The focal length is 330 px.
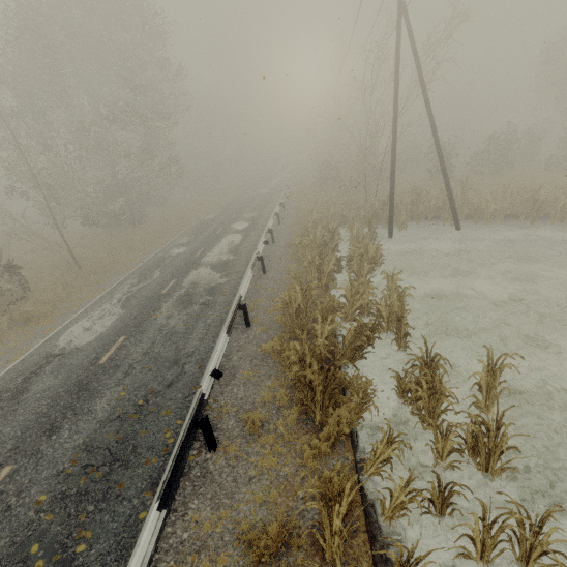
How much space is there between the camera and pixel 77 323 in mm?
13650

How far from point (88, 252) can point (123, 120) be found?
31.8ft

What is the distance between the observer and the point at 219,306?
42.9ft

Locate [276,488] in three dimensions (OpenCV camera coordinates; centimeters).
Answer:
(-13, 378, 604)

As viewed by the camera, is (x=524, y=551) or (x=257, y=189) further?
(x=257, y=189)

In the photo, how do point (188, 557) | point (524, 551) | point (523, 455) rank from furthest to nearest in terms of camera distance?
point (523, 455), point (188, 557), point (524, 551)

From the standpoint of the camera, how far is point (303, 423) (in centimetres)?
734

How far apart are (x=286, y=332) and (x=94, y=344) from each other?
6838 mm

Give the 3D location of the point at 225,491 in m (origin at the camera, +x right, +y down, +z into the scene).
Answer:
(-1.09, 3.90, 6.15)

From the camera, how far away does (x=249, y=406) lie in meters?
8.09

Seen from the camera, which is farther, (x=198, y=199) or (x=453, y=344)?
(x=198, y=199)

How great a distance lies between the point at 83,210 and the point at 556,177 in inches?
1364

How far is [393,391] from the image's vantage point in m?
8.58

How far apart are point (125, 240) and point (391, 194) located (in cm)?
1979

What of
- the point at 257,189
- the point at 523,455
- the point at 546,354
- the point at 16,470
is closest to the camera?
the point at 523,455

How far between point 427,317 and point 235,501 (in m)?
8.57

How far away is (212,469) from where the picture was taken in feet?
21.7

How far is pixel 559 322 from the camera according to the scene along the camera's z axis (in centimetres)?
1011

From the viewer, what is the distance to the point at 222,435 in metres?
7.39

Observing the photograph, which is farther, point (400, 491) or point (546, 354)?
point (546, 354)

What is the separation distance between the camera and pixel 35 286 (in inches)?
739

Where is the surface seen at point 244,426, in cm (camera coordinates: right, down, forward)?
(-89, 327, 751)

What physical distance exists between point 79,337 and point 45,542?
799cm
